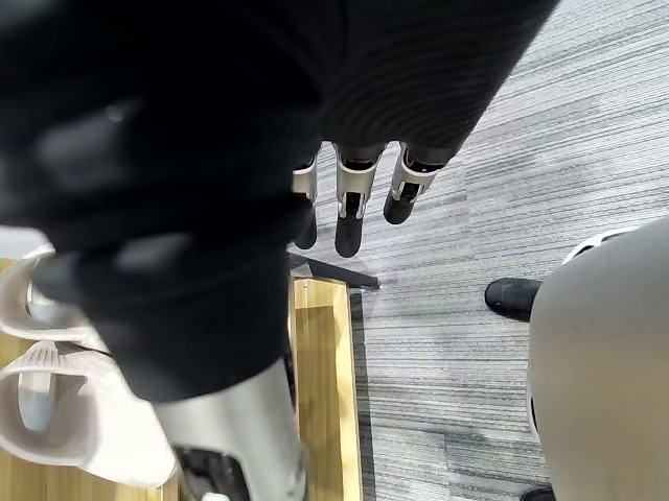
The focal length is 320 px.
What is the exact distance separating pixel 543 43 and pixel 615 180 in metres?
0.271

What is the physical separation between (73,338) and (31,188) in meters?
0.288

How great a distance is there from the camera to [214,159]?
0.139 feet

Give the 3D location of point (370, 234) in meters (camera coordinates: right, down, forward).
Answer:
(0.096, -0.062, 0.643)

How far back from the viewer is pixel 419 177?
129 millimetres

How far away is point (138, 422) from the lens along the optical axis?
0.215m

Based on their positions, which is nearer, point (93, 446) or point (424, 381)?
point (93, 446)

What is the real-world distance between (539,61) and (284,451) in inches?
28.03

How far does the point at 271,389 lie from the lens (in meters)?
0.062

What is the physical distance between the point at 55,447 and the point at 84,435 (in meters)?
0.034

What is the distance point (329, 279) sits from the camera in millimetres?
486

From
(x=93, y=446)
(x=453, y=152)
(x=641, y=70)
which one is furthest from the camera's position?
(x=641, y=70)

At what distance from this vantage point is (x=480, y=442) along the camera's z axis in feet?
1.655

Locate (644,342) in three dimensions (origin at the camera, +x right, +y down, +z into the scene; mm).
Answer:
(122, 30, 117)

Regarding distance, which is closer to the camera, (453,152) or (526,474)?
(453,152)

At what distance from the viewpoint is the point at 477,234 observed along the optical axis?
54.0cm

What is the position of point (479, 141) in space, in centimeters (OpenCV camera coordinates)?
(27.8, -22.0, 55.8)

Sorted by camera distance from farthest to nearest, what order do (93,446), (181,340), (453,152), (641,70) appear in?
(641,70), (93,446), (453,152), (181,340)

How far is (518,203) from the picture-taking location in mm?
513

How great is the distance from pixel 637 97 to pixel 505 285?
0.343 meters

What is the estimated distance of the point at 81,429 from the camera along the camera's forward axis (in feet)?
0.824

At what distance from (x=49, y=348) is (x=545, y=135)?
69.9cm

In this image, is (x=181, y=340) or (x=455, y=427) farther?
(x=455, y=427)
